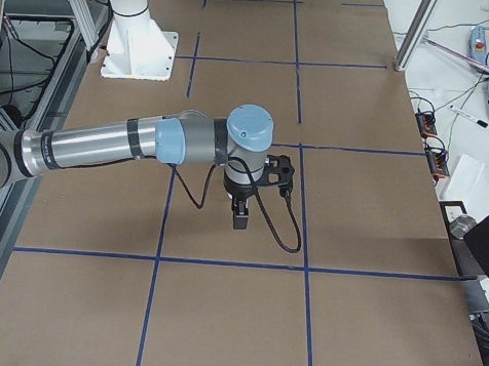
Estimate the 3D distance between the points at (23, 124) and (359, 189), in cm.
191.4
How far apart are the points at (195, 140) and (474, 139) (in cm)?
122.8
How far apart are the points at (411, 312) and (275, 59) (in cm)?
97.2
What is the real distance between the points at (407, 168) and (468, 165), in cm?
29.0
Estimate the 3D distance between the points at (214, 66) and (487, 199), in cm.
104.9
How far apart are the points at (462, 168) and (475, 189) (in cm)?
7.9
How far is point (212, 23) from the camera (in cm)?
162.2
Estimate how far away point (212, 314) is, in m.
0.944
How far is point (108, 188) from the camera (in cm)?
114.9
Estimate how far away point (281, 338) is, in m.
0.911
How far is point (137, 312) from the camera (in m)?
0.948
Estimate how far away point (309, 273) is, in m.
1.002
